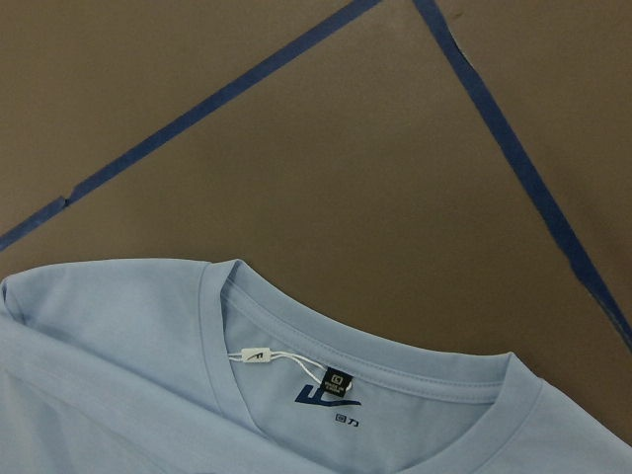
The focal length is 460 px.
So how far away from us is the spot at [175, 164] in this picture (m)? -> 0.294 m.
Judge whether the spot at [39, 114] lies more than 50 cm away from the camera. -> Nope.
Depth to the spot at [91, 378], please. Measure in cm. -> 29.7 cm.
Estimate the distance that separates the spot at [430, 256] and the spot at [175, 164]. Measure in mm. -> 169 mm.
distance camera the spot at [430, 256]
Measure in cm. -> 24.9 cm.
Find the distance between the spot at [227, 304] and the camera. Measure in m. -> 0.278 m.
